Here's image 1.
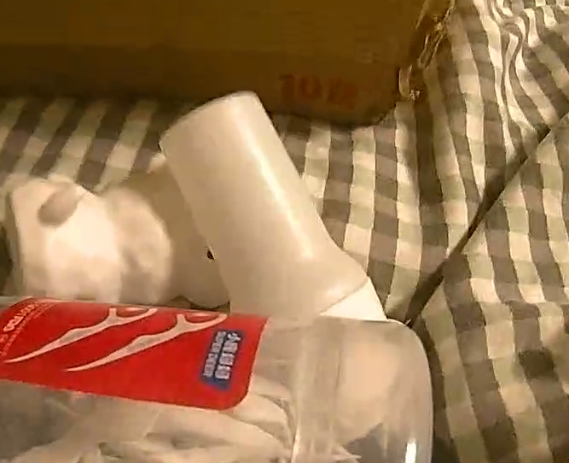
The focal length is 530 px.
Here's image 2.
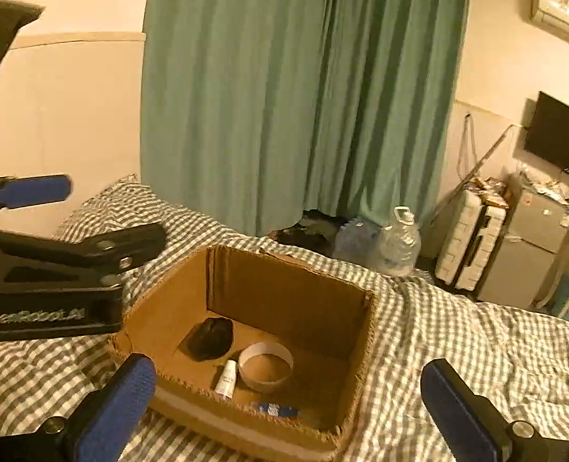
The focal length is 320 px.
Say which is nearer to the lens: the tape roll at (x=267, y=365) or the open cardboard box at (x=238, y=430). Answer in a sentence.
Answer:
Weighing the tape roll at (x=267, y=365) against the open cardboard box at (x=238, y=430) for camera distance, the nearer is the open cardboard box.
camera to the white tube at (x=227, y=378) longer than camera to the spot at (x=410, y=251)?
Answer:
No.
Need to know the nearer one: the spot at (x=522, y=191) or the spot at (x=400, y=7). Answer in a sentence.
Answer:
Of the spot at (x=522, y=191) and the spot at (x=400, y=7), the lower depth value goes to the spot at (x=522, y=191).
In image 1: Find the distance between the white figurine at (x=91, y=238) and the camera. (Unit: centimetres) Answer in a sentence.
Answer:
The estimated depth of the white figurine at (x=91, y=238) from the camera is 13.4cm.
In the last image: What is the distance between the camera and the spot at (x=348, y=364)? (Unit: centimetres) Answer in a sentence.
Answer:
From the lens, the spot at (x=348, y=364) is about 46.7cm away.
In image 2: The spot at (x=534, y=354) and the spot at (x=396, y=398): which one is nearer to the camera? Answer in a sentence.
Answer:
Between the spot at (x=534, y=354) and the spot at (x=396, y=398), the one more in the foreground is the spot at (x=396, y=398).
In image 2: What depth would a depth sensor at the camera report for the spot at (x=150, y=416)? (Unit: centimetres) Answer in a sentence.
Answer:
Relative to the camera, the spot at (x=150, y=416) sits at a depth of 37.3cm.
